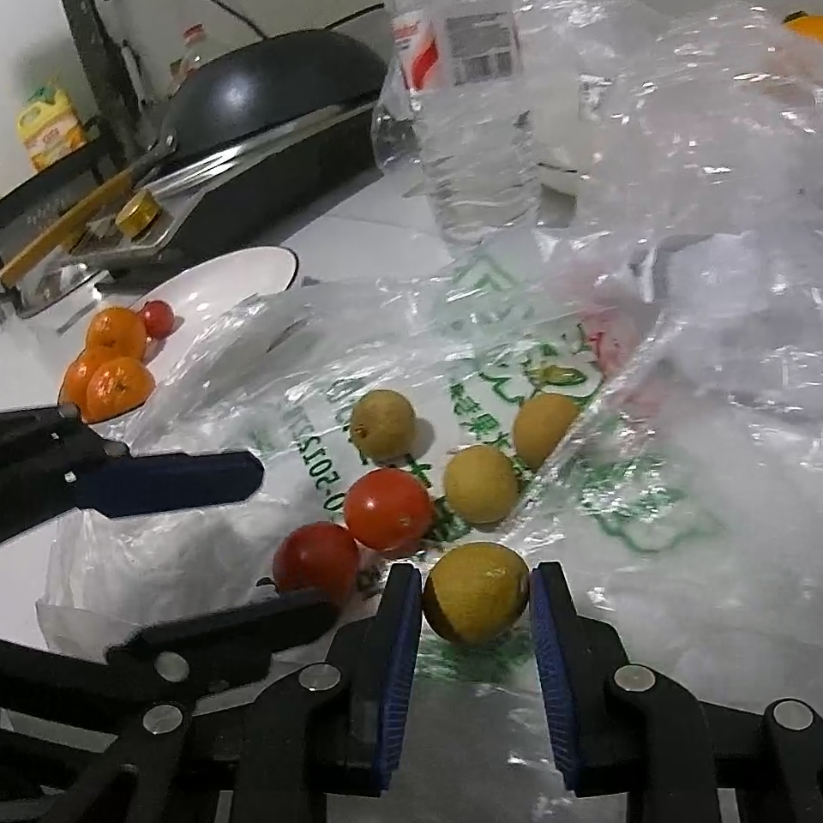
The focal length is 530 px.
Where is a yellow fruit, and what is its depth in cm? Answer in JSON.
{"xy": [477, 591], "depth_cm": 11.7}
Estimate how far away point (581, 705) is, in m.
0.074
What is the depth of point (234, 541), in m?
0.185
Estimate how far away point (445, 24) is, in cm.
20.2
